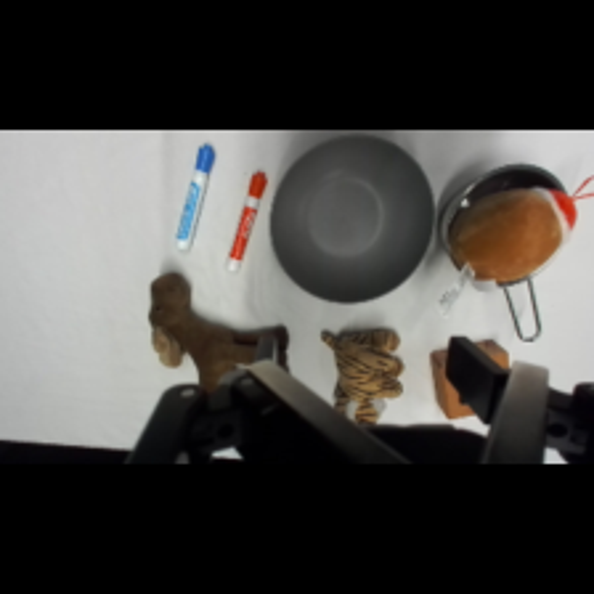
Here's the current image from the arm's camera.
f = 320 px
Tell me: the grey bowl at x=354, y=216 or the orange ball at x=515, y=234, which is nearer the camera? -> The orange ball
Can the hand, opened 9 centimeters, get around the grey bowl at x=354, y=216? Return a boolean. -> False
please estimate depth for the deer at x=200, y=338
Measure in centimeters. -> Approx. 40.4 centimeters
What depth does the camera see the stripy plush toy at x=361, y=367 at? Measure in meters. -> Approx. 0.397 meters
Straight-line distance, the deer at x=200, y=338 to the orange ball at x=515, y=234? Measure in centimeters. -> Approx. 36.2 centimeters
